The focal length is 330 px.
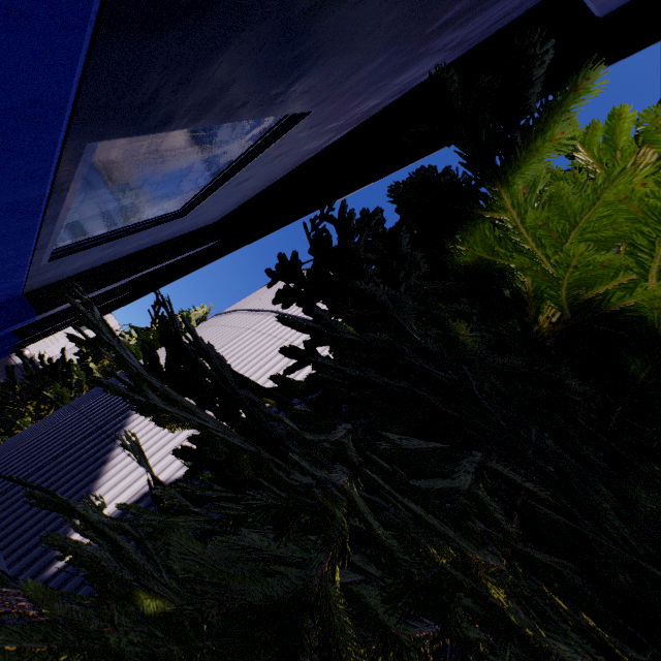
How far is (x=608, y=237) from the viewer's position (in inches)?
43.0

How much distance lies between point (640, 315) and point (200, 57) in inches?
103

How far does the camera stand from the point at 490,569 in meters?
1.54

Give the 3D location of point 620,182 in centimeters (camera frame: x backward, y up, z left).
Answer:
(-101, 46, -89)

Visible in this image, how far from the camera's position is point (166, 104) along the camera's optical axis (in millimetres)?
2348

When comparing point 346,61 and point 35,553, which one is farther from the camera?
point 35,553

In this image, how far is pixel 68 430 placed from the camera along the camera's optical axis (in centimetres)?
625

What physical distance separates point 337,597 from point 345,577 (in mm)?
764

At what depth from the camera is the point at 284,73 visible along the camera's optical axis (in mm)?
2721

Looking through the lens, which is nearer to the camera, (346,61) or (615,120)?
(615,120)

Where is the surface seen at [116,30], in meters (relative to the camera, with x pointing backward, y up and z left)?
(-1.53, 1.39, 0.99)

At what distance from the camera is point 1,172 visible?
7.30ft

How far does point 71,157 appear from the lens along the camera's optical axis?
2.45 m

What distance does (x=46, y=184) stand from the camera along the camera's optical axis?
2.68 metres

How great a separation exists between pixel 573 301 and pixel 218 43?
7.76 ft

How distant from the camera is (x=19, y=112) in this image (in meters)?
1.75

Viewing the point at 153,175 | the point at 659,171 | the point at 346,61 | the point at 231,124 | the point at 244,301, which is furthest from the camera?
the point at 244,301

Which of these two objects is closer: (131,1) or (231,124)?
(131,1)

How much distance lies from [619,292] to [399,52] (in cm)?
357

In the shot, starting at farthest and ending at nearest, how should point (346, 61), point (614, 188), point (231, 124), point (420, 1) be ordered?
point (231, 124) → point (346, 61) → point (420, 1) → point (614, 188)

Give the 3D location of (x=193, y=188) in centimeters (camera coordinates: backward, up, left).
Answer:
(-552, 237, 228)

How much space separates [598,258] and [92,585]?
7.06 ft

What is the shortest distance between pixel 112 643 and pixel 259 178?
6844 millimetres
